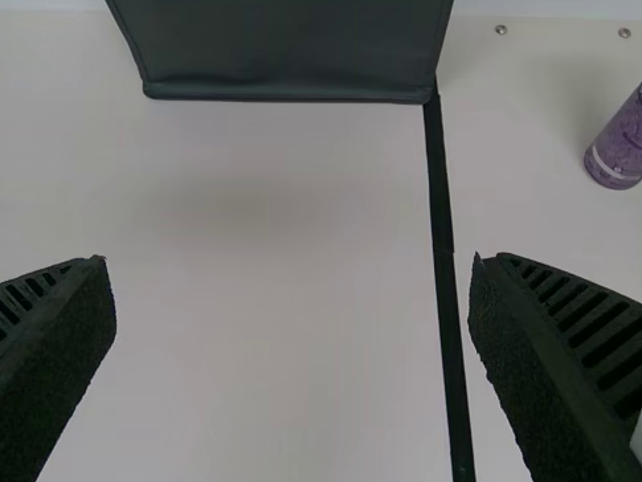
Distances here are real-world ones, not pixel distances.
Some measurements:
(1) Checking: how far is the point at (196, 227) from the point at (12, 290)?
Solution: 391 mm
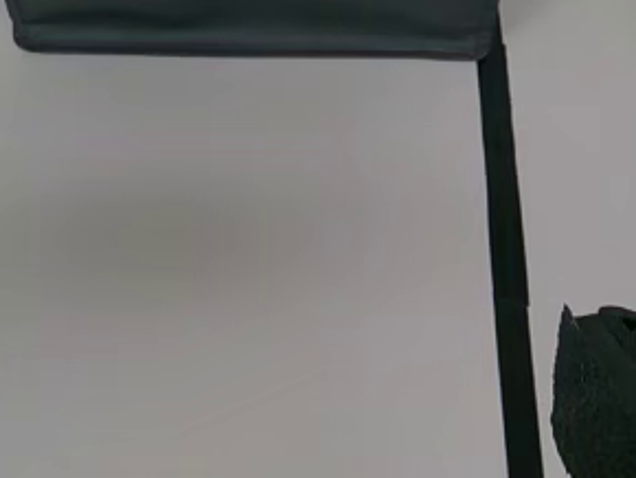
(2) Checking: how far is the point at (176, 194) from the point at (145, 165)?
Solution: 27 mm
